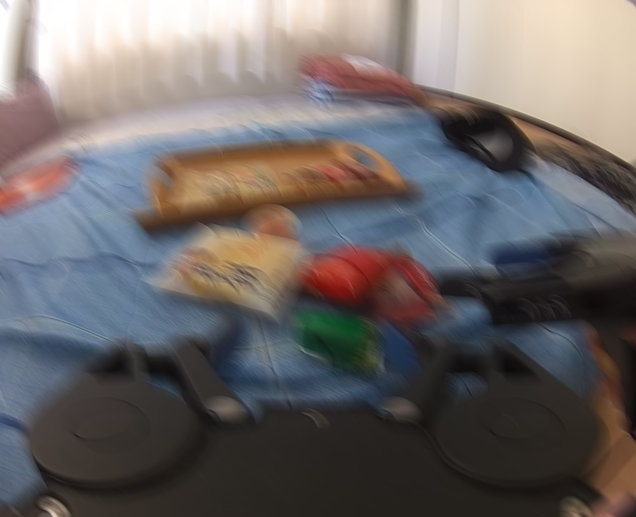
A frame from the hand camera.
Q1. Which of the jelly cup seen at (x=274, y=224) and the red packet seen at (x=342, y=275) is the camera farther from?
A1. jelly cup

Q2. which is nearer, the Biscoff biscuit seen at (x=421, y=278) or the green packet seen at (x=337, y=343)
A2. green packet

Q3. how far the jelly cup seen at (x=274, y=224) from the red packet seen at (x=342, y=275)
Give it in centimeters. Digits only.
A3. 11.2

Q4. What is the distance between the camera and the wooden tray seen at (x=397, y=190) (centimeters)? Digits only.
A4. 40.5

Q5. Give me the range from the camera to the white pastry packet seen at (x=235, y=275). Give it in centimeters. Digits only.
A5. 21.6

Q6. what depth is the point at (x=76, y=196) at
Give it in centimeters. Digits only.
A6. 38.3

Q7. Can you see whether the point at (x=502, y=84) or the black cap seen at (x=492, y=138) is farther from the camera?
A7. point at (x=502, y=84)

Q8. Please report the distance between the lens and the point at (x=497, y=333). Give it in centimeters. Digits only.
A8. 19.8

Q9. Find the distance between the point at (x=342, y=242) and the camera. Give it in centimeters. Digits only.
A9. 30.3

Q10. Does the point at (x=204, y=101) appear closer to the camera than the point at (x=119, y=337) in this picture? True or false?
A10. false

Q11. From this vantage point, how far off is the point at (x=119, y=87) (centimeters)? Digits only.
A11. 117.5

